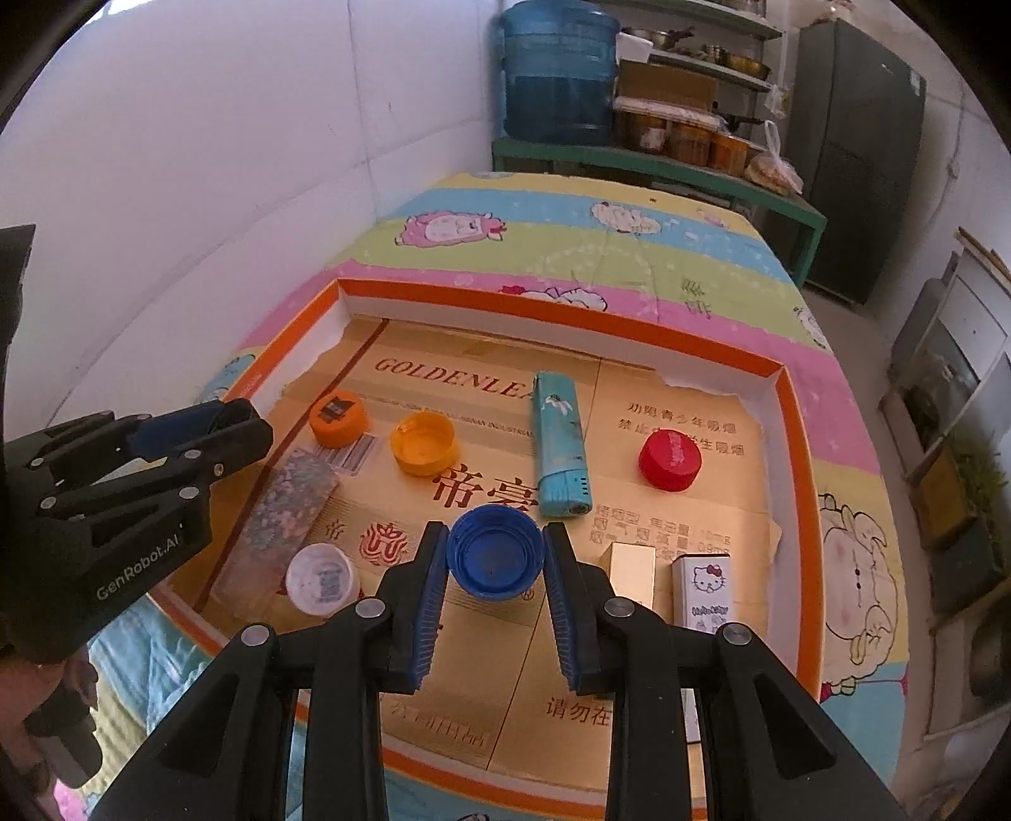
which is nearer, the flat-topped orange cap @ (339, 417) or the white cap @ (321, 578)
the white cap
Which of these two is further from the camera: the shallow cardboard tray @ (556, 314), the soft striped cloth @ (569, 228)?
the soft striped cloth
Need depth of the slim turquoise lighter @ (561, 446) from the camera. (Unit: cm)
17.0 cm
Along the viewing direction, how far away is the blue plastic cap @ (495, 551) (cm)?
11.9 cm
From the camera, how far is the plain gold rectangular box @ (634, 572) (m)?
0.130 m
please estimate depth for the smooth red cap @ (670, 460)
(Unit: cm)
16.4 cm
